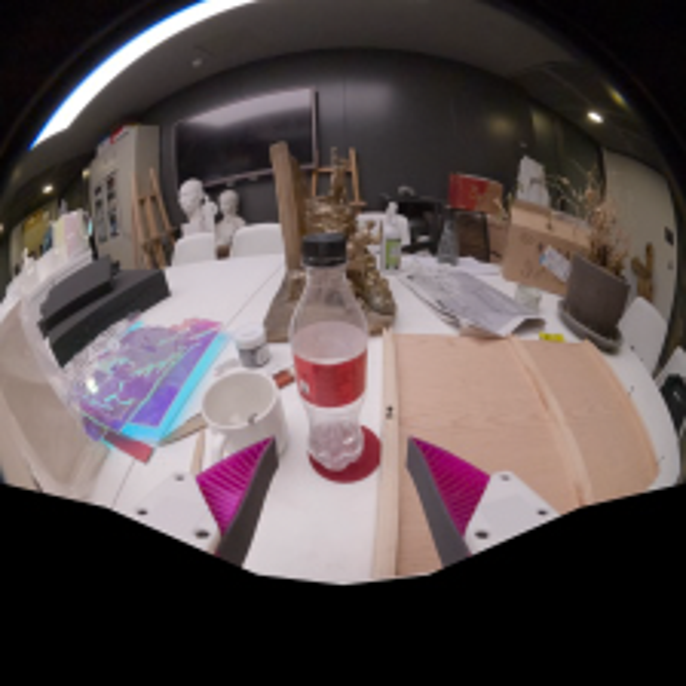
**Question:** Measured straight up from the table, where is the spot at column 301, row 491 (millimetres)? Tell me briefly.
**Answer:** It's 0 mm up.

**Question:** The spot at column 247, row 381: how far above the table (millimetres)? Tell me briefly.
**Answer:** Its height is 75 mm.

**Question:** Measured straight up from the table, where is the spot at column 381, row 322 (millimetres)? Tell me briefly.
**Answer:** It's 27 mm up.

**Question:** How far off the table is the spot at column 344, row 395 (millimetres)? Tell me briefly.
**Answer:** It's 129 mm up.

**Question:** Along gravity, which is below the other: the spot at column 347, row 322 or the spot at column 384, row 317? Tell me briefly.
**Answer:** The spot at column 384, row 317 is lower.

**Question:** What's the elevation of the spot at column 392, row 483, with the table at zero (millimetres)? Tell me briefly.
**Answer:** Its height is 23 mm.

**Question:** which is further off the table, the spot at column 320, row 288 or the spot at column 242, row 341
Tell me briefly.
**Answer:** It's the spot at column 320, row 288.

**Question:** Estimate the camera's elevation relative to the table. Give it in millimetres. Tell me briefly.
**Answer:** It's 277 mm up.

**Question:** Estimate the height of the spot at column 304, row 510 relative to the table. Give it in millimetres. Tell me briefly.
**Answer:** Its height is 0 mm.

